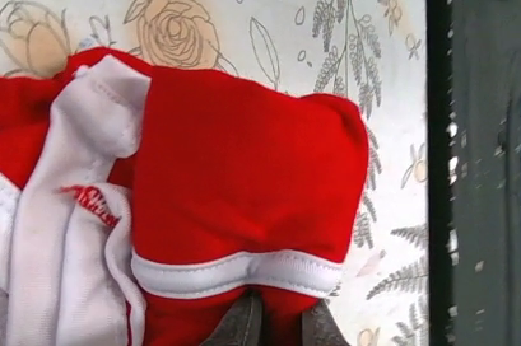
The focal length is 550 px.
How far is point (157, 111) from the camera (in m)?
0.124
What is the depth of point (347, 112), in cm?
13.1
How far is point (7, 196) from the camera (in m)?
0.120
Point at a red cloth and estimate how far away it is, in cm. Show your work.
Location: (252, 154)
Edge pixels: (134, 248), (329, 290)
Apparent size = √((329 - 134)² + (290 - 248)²) = 199 px
Actual size ≈ 4.7 cm
Depth = focal length · actual size / apparent size = 550 · 4.7 / 199 = 13.0 cm
